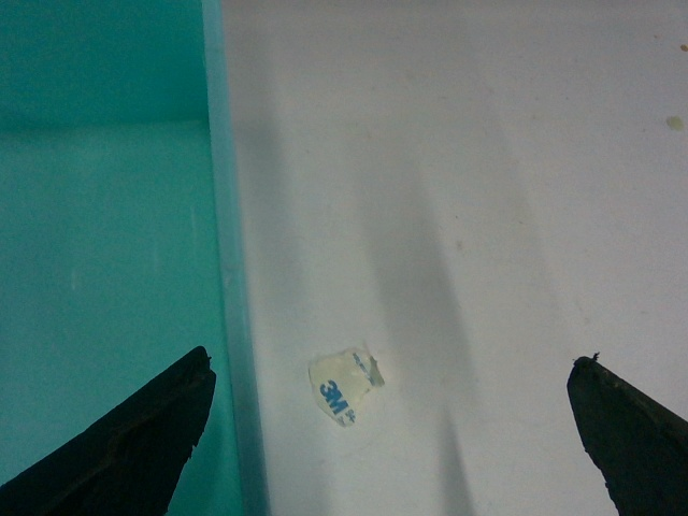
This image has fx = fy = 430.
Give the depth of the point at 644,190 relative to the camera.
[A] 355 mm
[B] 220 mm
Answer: [B] 220 mm
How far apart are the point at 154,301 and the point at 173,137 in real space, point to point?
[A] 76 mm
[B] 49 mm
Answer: [A] 76 mm
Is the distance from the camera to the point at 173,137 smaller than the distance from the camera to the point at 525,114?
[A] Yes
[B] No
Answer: [A] Yes
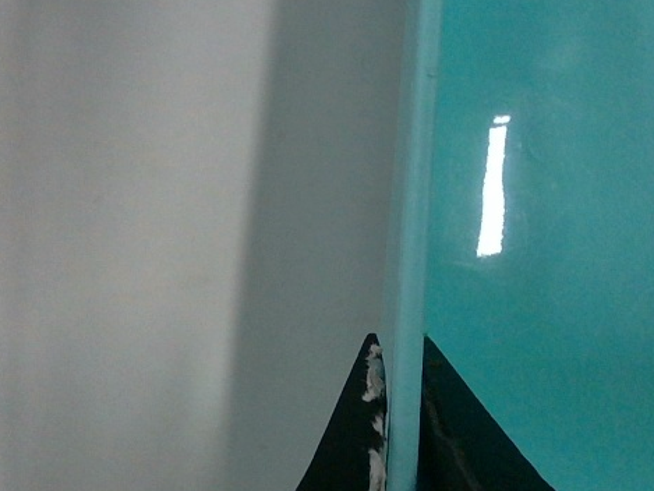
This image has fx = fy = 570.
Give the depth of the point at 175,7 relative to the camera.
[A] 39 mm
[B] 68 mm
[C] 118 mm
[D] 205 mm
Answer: [D] 205 mm
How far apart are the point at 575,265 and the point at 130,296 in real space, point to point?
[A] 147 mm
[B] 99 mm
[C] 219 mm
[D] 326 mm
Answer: [A] 147 mm
